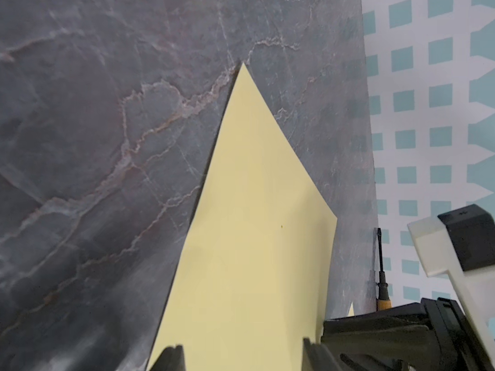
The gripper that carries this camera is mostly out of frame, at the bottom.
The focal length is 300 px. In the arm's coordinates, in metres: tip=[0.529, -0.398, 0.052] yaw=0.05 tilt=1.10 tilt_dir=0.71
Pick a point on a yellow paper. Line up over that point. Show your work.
Yellow paper: at (245, 305)
Where the gripper would land: (168, 345)
Gap right in the image ≈ 0.053 m
Gap up in the image ≈ 0.003 m
Image right, in the arm's axes = (cos(yaw), sin(yaw)) = (cos(0.05), sin(0.05)) = (0.999, 0.050)
Image up, in the arm's axes = (-sin(yaw), cos(yaw)) = (-0.050, 0.999)
Move = gap right * image right + gap up * image up = 0.053 * (0.999, 0.050) + 0.003 * (-0.050, 0.999) = (0.053, 0.006) m
Target = tip + move = (0.529, -0.398) + (0.053, 0.006) = (0.582, -0.392) m
Distance to move = sqrt(0.053^2 + 0.006^2) = 0.053 m
Lined up before the move (within 0.02 m)? 0.053 >= 0.02, so no
